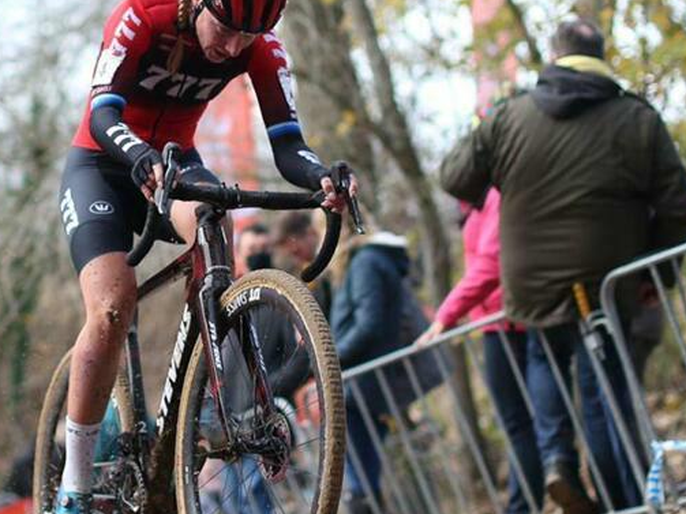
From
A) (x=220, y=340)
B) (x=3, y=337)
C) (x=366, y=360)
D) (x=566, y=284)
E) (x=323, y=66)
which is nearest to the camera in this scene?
(x=220, y=340)

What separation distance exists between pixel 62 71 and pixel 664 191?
1816 centimetres

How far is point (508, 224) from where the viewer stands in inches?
292

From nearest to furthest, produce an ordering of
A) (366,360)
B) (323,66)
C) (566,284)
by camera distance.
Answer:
(566,284) → (366,360) → (323,66)

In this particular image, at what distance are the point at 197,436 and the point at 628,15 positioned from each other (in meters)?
5.40

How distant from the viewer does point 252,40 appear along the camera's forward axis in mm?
5391

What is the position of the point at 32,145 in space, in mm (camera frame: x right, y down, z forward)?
(-4291, -1546, 21657)

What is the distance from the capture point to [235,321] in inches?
210

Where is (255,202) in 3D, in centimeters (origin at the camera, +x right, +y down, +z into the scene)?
(-28, -18, 515)

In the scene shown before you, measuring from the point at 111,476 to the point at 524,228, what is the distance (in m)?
2.47

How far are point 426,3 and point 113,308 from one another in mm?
7504

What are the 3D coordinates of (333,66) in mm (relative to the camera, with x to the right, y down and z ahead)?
(-74, -1407, 11753)

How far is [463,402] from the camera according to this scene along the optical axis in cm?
911

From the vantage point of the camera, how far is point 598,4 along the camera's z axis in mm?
10496

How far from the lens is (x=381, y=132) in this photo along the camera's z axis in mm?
10910

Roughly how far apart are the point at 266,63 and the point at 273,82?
0.08 m

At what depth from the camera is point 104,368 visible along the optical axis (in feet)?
18.2

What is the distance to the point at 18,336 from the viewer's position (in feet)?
73.5

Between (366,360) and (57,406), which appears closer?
(57,406)

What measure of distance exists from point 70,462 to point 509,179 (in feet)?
8.80

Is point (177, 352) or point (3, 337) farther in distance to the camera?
point (3, 337)

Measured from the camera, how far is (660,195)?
7.41 meters

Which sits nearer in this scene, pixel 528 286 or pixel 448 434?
pixel 528 286
